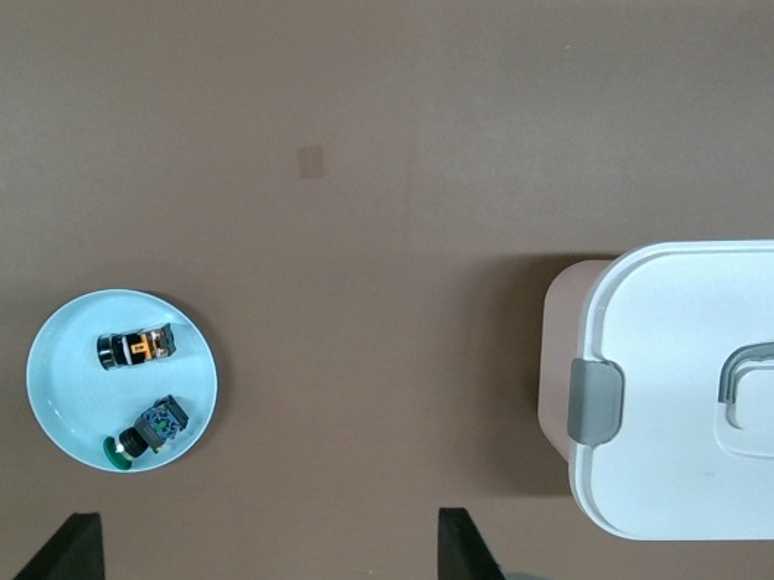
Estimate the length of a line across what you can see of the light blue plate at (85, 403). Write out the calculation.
Actual size ≈ 18.5 cm
Edge pixels: (27, 381), (216, 381)
Size in pixels = 216 − 27 = 189 px
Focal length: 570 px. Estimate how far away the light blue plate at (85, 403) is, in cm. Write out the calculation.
Distance from the camera = focal length × actual size / size in pixels = 570 × 18.5 / 189 = 55.8 cm
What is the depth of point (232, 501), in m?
0.590
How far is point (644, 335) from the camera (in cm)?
41.6
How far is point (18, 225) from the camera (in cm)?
54.3
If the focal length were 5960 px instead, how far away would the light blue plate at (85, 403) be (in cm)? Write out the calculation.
Distance from the camera = focal length × actual size / size in pixels = 5960 × 18.5 / 189 = 583.4 cm
